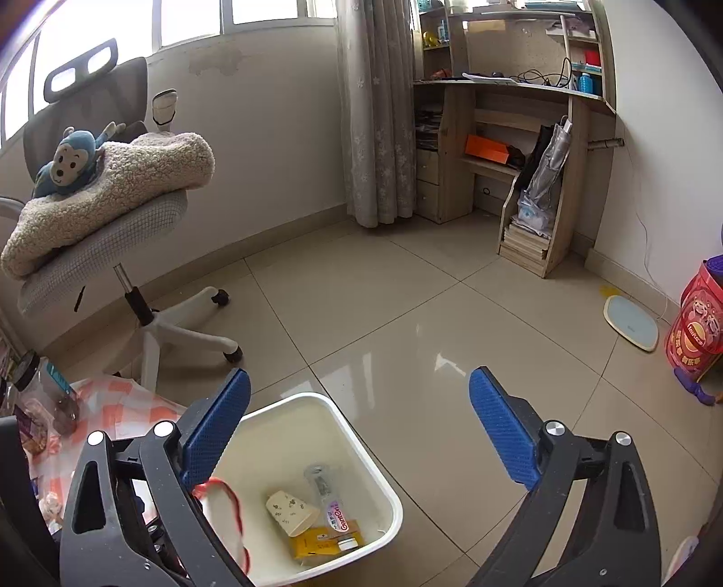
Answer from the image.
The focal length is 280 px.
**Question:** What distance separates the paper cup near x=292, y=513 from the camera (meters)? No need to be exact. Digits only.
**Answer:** 0.36

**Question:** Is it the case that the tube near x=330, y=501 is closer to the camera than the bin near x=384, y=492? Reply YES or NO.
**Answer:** NO

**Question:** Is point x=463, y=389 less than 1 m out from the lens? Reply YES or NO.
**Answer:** YES

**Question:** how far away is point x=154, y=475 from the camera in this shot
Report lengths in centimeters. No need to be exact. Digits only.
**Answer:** 4

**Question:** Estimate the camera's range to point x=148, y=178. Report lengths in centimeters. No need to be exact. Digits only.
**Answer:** 36

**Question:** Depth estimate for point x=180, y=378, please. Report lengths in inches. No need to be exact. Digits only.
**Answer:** 27

